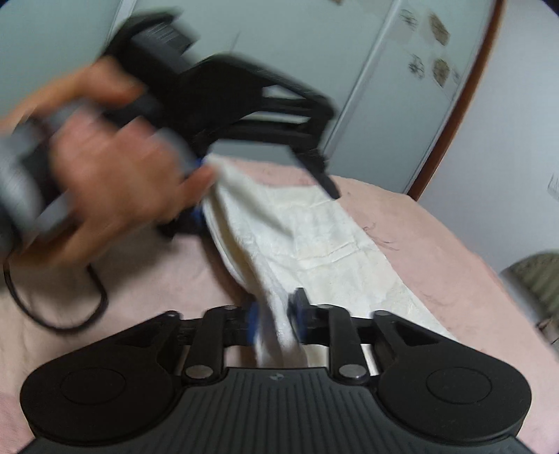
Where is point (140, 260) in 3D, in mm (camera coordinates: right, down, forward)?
(-112, 19, 194)

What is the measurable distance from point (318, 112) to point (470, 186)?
1.58 metres

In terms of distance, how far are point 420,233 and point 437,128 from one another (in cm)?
129.5

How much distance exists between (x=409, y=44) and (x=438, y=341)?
1.28 m

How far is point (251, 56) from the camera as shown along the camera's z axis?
0.62 m

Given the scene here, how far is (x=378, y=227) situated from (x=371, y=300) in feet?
0.74

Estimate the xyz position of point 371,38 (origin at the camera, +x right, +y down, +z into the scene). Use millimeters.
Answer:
(352, -746, 735)

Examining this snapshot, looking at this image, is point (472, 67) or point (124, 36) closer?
point (124, 36)

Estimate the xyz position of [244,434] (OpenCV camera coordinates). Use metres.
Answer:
(-0.006, 0.037, 0.039)

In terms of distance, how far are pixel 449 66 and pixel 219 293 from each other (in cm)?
164.8

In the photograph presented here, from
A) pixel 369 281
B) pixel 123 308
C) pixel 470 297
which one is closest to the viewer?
pixel 123 308

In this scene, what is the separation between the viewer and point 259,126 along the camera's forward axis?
0.17 metres

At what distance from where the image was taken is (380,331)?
7.8 centimetres

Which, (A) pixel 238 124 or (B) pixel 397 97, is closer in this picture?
(A) pixel 238 124

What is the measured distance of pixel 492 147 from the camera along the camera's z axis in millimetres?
1099

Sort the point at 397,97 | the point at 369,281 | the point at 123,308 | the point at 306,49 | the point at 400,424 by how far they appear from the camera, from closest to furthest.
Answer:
the point at 400,424 → the point at 123,308 → the point at 369,281 → the point at 306,49 → the point at 397,97

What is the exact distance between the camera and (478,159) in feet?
3.90

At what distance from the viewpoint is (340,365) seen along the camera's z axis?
60 millimetres

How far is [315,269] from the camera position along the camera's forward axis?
0.23 meters

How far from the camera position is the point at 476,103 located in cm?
113.2

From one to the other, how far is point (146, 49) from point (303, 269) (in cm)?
20.6

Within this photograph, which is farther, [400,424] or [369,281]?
[369,281]

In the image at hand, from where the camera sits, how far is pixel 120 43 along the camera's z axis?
0.356ft
